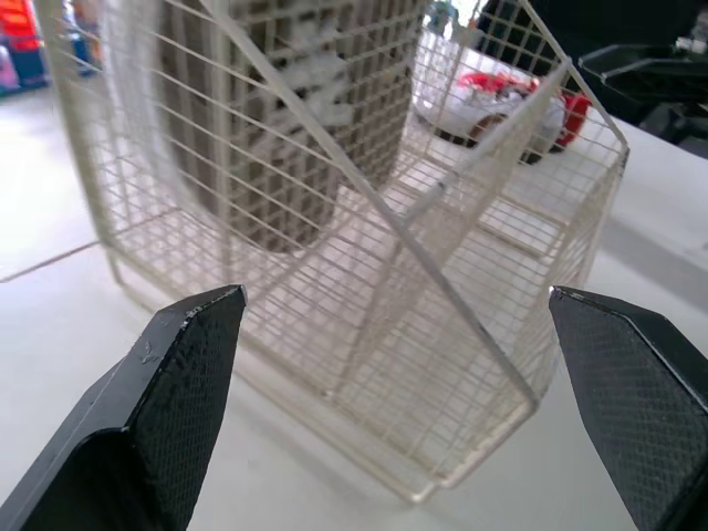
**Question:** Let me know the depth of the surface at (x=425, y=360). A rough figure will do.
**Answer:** 270 millimetres

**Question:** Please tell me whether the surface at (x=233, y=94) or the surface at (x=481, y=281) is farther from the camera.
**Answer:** the surface at (x=481, y=281)

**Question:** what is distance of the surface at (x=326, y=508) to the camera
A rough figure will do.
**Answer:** 199 millimetres

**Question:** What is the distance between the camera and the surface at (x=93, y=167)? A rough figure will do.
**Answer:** 200 millimetres

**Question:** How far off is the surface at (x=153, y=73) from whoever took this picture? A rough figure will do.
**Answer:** 150 millimetres

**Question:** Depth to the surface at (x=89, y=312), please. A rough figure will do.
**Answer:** 243 millimetres

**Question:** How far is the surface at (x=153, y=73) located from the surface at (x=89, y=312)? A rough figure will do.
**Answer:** 153 millimetres

